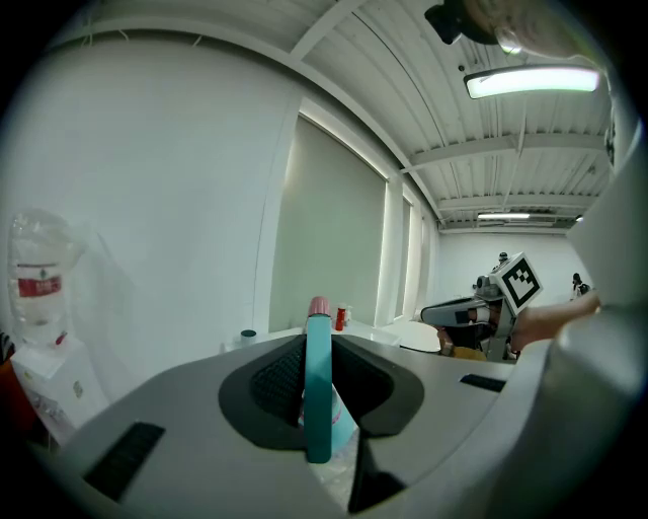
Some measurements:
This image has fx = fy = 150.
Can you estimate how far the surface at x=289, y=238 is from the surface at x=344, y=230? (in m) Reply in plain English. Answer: It's about 0.6 m.
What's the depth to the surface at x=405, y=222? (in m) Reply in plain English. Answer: Close to 2.4 m.
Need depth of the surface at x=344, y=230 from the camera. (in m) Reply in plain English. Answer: Roughly 1.4 m from the viewpoint.
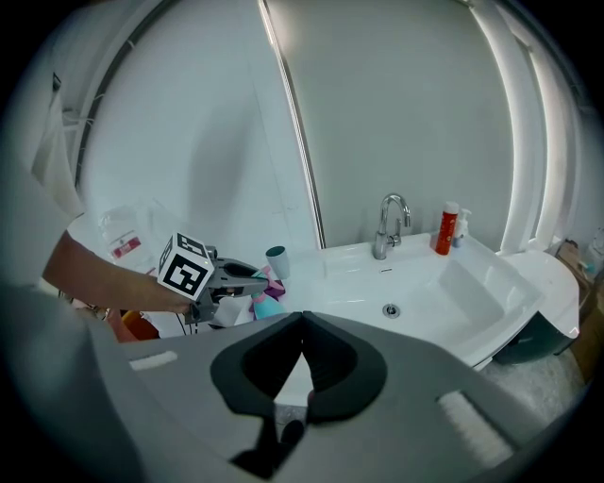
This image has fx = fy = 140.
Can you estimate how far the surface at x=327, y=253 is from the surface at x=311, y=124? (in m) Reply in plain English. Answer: It's about 0.6 m.
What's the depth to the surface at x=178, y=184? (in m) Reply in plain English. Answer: Close to 0.5 m.
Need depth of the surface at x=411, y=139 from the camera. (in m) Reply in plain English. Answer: Roughly 0.5 m from the viewpoint.
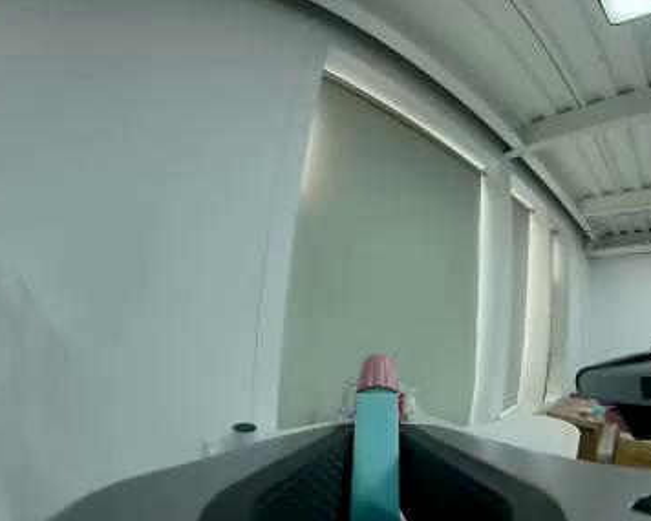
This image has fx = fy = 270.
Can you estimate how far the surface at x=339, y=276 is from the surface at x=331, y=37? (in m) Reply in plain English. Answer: It's about 1.2 m.
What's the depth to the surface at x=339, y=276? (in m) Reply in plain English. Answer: Close to 1.3 m.
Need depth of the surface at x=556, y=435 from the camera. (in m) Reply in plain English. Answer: Roughly 1.2 m from the viewpoint.
